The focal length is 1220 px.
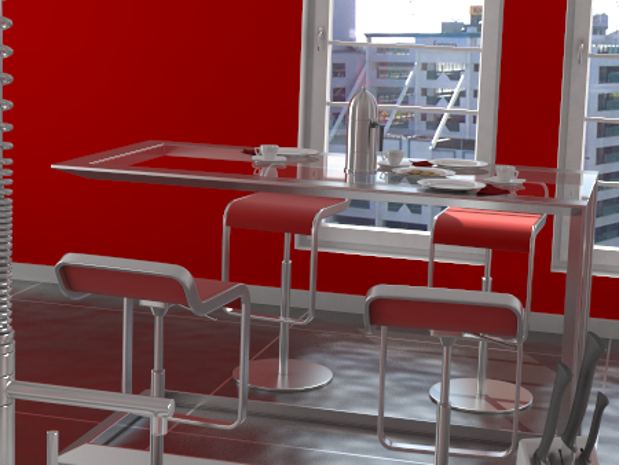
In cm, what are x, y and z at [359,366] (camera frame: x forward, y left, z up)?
(531, -22, -58)

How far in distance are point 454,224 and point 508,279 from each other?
1.37 m

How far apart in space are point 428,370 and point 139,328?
1.42m

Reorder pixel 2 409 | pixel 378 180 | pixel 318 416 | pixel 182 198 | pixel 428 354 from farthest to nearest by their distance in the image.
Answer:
pixel 182 198
pixel 428 354
pixel 318 416
pixel 378 180
pixel 2 409

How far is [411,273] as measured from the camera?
6.10m

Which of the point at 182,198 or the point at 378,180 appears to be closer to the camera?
the point at 378,180

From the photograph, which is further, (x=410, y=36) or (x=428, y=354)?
(x=410, y=36)

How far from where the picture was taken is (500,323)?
121 inches

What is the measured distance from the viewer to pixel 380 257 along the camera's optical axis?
613cm

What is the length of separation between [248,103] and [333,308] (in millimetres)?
1126

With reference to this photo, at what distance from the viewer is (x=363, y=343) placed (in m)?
5.67

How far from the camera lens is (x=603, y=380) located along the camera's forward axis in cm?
521

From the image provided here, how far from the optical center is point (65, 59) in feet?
21.1

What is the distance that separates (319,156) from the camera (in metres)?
4.41

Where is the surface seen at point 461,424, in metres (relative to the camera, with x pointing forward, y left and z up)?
(4.47, -0.56, -0.70)

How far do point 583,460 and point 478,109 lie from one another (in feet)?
15.3

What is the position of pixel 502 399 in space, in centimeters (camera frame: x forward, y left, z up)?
(488, -77, -66)

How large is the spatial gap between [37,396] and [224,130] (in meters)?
4.97

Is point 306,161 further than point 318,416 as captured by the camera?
No

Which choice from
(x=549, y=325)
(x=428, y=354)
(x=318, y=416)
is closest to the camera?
(x=318, y=416)

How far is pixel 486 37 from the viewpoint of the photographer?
5904 mm

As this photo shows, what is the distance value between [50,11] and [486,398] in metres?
3.13

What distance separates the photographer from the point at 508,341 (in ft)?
15.3
